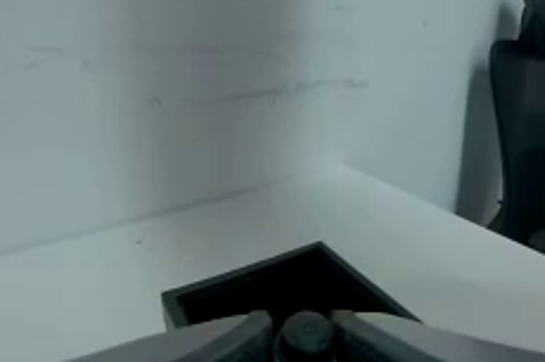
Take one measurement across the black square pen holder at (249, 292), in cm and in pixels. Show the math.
Physical size ≈ 8.9 cm
Edge pixels: (168, 289), (365, 279)
Size in pixels = √((365 - 168)² + (289 - 279)²) = 197 px
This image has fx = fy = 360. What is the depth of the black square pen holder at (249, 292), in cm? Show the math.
Distance = focal length × physical size / size in pixels = 360 × 8.9 / 197 = 16.3 cm
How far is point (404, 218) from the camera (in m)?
0.435
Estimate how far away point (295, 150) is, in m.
0.513
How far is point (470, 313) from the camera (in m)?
0.281
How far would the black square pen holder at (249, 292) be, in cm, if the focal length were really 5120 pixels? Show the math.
Distance = focal length × physical size / size in pixels = 5120 × 8.9 / 197 = 231.3 cm
